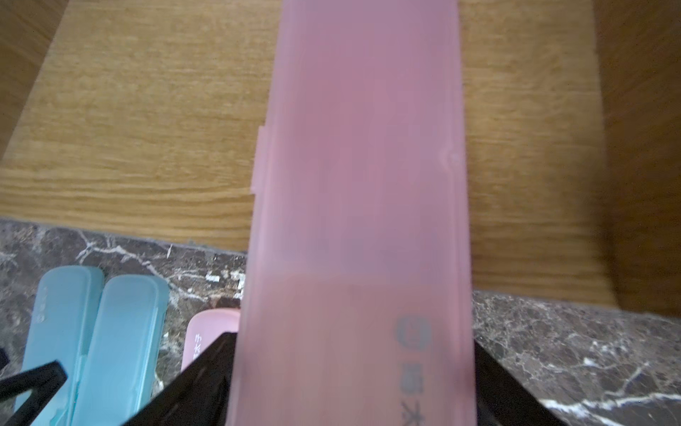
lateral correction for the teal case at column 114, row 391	Left.
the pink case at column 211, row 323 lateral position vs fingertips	13.7 centimeters to the left.
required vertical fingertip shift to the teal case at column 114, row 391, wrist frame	18.7 centimeters down.
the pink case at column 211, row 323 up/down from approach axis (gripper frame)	12.5 centimeters down.
